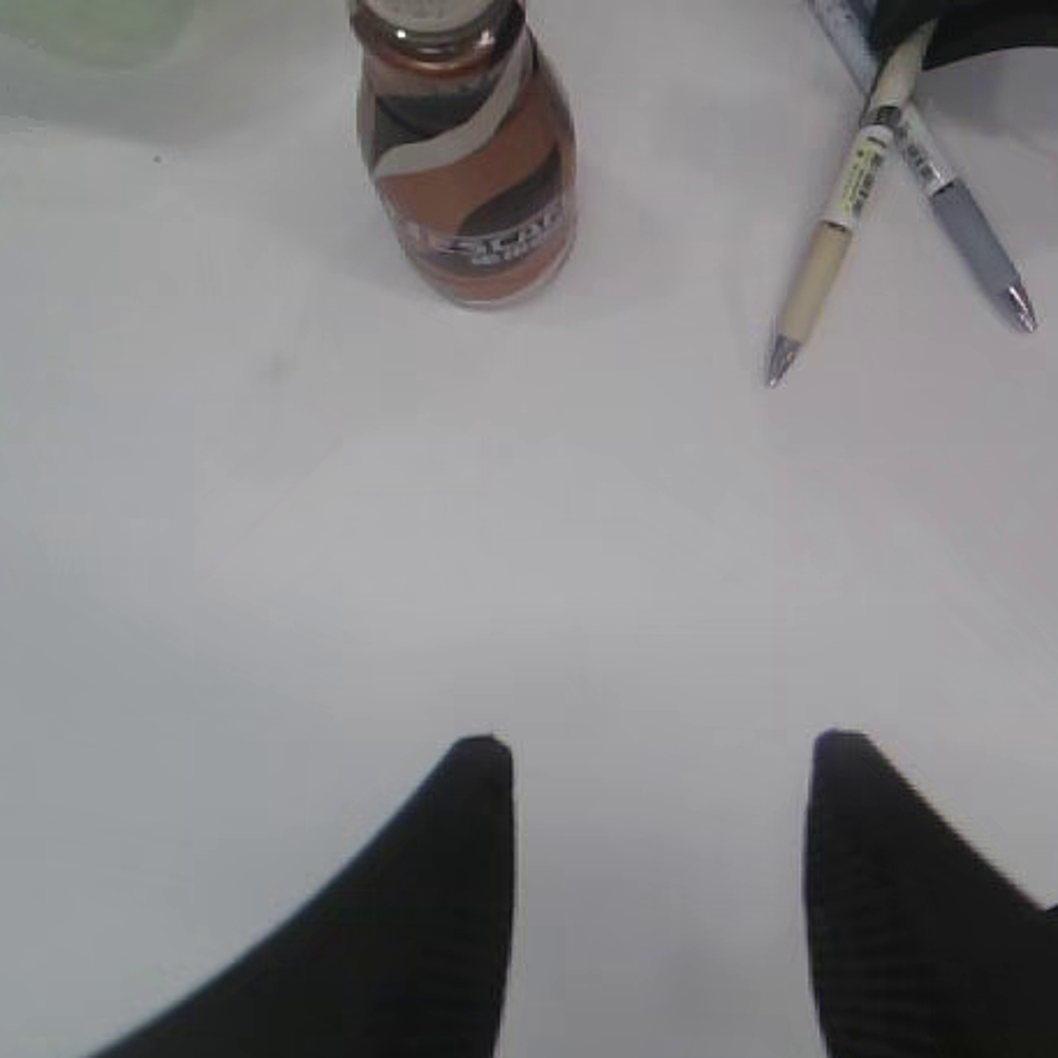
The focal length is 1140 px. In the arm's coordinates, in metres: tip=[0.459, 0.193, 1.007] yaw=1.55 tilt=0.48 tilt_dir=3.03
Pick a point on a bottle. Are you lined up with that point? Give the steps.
Bottle: at (461, 114)
Where the gripper would land: (611, 702)
Offset right in the picture ≈ -0.039 m
Offset up in the picture ≈ 0.140 m
Picture right, in the arm's axes = (cos(yaw), sin(yaw)) = (cos(1.55), sin(1.55)) = (0.021, 1.000)
Picture up, in the arm's axes = (-sin(yaw), cos(yaw)) = (-1.000, 0.021)
Move = offset right * picture right + offset up * picture up = -0.039 * (0.021, 1.000) + 0.140 * (-1.000, 0.021) = (-0.141, -0.036) m
Target = tip + move = (0.459, 0.193) + (-0.141, -0.036) = (0.318, 0.157) m
Distance to move = sqrt((-0.141)^2 + (-0.036)^2) = 0.146 m
Lined up (within 0.02 m)? 0.146 >= 0.02, so no
